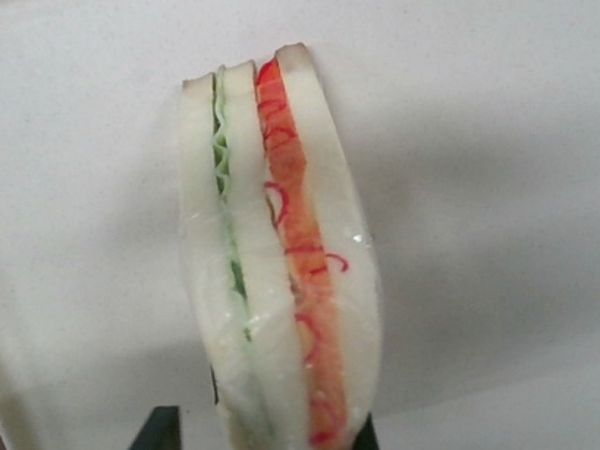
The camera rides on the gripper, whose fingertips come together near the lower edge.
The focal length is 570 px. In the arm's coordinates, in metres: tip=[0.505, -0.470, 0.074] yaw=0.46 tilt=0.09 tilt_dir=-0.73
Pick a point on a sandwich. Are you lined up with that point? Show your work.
Sandwich: pixel (280, 282)
Going straight down, the gripper lands at: (263, 434)
Error right in the image ≈ 0.006 m
Error up in the image ≈ 0.052 m
Image right, in the arm's axes = (cos(yaw), sin(yaw)) = (cos(0.46), sin(0.46)) = (0.896, 0.444)
Image up, in the arm's axes = (-sin(yaw), cos(yaw)) = (-0.444, 0.896)
Move = error right × image right + error up × image up = 0.006 × (0.896, 0.444) + 0.052 × (-0.444, 0.896) = (-0.018, 0.049) m
Target = tip + move = (0.505, -0.470) + (-0.018, 0.049) = (0.487, -0.421) m
Length of the move = √((-0.018)² + 0.049²) = 0.052 m
Lined up (within 0.02 m)? 0.052 ≥ 0.02, so no
